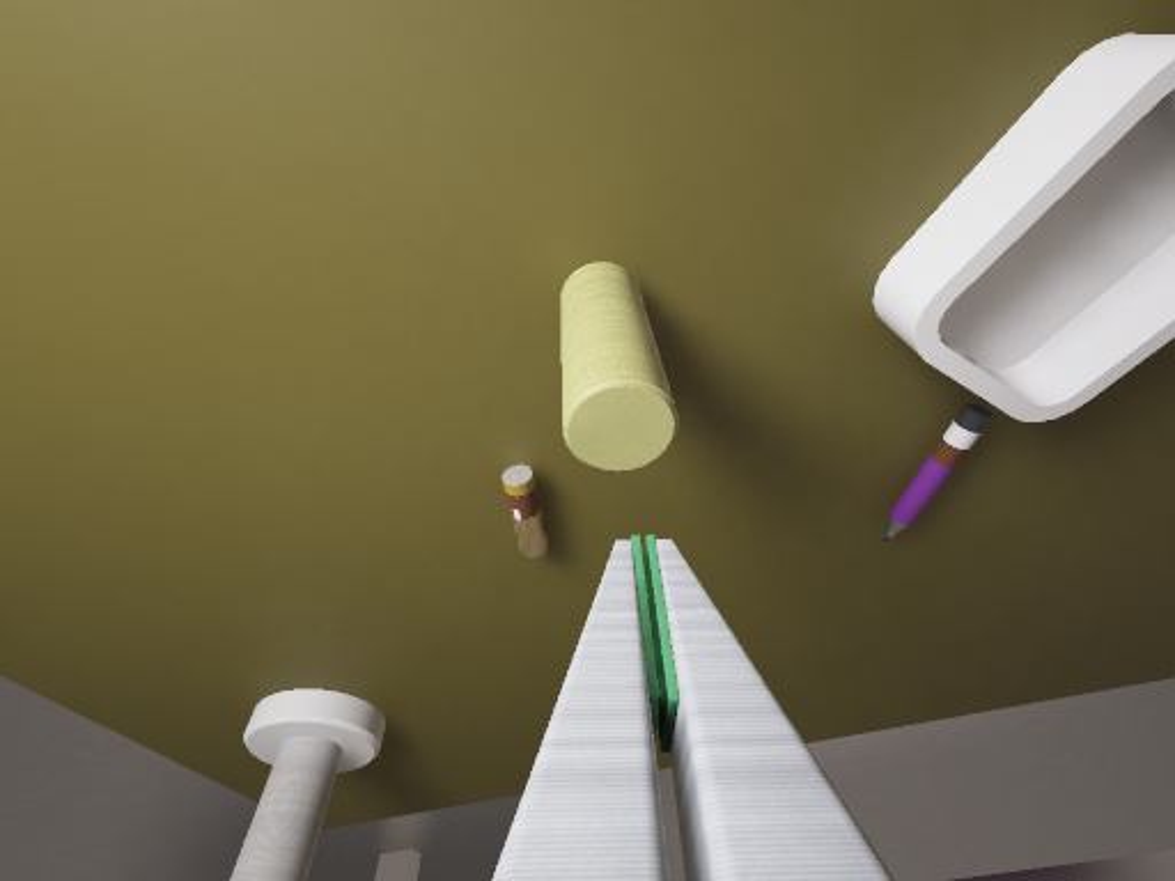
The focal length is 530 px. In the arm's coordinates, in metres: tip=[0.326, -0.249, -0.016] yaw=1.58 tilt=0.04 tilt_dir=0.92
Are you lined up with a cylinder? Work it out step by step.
Cylinder: at (611, 372)
Going straight down, the gripper lands at: (620, 430)
Error right in the picture ≈ -0.002 m
Error up in the picture ≈ 0.015 m
Picture right, in the arm's axes = (cos(yaw), sin(yaw)) = (cos(1.58), sin(1.58)) = (-0.009, 1.000)
Picture up, in the arm's axes = (-sin(yaw), cos(yaw)) = (-1.000, -0.009)
Move = error right × picture right + error up × picture up = -0.002 × (-0.009, 1.000) + 0.015 × (-1.000, -0.009) = (-0.015, -0.002) m
Goal = tip + move = (0.326, -0.249) + (-0.015, -0.002) = (0.311, -0.251) m
Distance to move = √((-0.015)² + (-0.002)²) = 0.015 m
Lined up (within 0.02 m)? 0.015 < 0.02, so yes
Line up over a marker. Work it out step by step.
Marker: at (937, 466)
Going straight down, the gripper lands at: (620, 430)
Error right in the picture ≈ 0.156 m
Error up in the picture ≈ -0.083 m
Picture right, in the arm's axes = (cos(yaw), sin(yaw)) = (cos(1.58), sin(1.58)) = (-0.009, 1.000)
Picture up, in the arm's axes = (-sin(yaw), cos(yaw)) = (-1.000, -0.009)
Move = error right × picture right + error up × picture up = 0.156 × (-0.009, 1.000) + (-0.083) × (-1.000, -0.009) = (0.082, 0.157) m
Goal = tip + move = (0.326, -0.249) + (0.082, 0.157) = (0.408, -0.092) m
Distance to move = √(0.082² + 0.157²) = 0.177 m
Lined up before moving (within 0.02 m)? 0.177 ≥ 0.02, so no
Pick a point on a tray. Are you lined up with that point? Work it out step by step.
Tray: at (1072, 260)
Going straight down, the gripper lands at: (620, 430)
Error right in the picture ≈ 0.174 m
Error up in the picture ≈ 0.010 m
Picture right, in the arm's axes = (cos(yaw), sin(yaw)) = (cos(1.58), sin(1.58)) = (-0.009, 1.000)
Picture up, in the arm's axes = (-sin(yaw), cos(yaw)) = (-1.000, -0.009)
Move = error right × picture right + error up × picture up = 0.174 × (-0.009, 1.000) + 0.010 × (-1.000, -0.009) = (-0.012, 0.174) m
Goal = tip + move = (0.326, -0.249) + (-0.012, 0.174) = (0.314, -0.075) m
Distance to move = √((-0.012)² + 0.174²) = 0.174 m
Lined up (within 0.02 m)? 0.174 ≥ 0.02, so no
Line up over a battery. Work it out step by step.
Battery: at (526, 510)
Going straight down, the gripper lands at: (620, 430)
Error right in the picture ≈ -0.035 m
Error up in the picture ≈ -0.095 m
Picture right, in the arm's axes = (cos(yaw), sin(yaw)) = (cos(1.58), sin(1.58)) = (-0.009, 1.000)
Picture up, in the arm's axes = (-sin(yaw), cos(yaw)) = (-1.000, -0.009)
Move = error right × picture right + error up × picture up = -0.035 × (-0.009, 1.000) + (-0.095) × (-1.000, -0.009) = (0.095, -0.034) m
Goal = tip + move = (0.326, -0.249) + (0.095, -0.034) = (0.421, -0.283) m
Distance to move = √(0.095² + (-0.034)²) = 0.101 m
Lined up before moving (within 0.02 m)? 0.101 ≥ 0.02, so no
